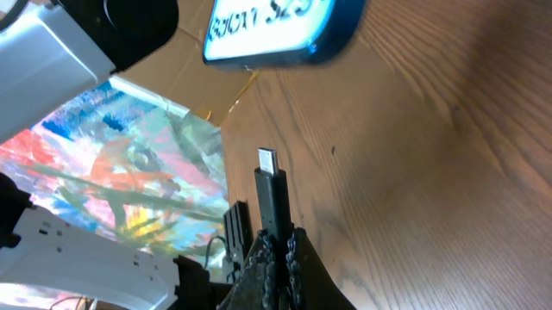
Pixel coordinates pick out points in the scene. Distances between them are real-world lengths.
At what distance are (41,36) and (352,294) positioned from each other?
388 millimetres

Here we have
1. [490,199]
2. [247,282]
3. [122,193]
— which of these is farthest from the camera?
[122,193]

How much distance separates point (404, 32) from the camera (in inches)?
16.89

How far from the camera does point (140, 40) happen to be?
190 mm

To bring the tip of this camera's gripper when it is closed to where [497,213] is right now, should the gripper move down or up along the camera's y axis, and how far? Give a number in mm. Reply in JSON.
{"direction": "down", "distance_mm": 22}

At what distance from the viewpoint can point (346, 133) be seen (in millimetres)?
451

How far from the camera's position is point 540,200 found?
24.3cm

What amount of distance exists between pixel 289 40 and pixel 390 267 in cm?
33.1

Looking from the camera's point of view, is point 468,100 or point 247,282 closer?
point 247,282

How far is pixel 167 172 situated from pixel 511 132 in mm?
970

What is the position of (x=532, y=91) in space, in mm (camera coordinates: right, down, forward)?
(256, -61, 274)

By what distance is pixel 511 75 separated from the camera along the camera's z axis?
11.60 inches

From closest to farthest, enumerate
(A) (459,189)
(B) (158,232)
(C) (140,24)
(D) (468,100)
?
(C) (140,24) < (A) (459,189) < (D) (468,100) < (B) (158,232)

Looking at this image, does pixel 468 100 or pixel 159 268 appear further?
pixel 159 268

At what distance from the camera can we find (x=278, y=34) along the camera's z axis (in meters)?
0.067

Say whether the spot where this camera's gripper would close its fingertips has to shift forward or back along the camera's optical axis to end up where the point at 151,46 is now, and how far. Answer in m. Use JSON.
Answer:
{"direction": "forward", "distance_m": 0.101}

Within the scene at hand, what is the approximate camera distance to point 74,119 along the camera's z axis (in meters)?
0.802

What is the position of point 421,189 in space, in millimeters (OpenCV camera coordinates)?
(173, 41, 326)

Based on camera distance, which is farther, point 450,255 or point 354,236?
point 354,236

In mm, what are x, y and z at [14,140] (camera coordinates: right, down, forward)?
(-760, -38, 812)

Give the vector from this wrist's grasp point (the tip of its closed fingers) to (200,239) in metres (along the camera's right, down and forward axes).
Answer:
(-0.356, 0.386, 1.269)

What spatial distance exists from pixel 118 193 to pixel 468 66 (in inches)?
43.71

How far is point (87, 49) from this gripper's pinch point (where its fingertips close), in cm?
18.2

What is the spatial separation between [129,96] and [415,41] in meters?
0.723

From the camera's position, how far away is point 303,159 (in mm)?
512

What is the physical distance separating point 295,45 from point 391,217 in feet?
1.090

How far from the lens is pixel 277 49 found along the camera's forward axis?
0.217ft
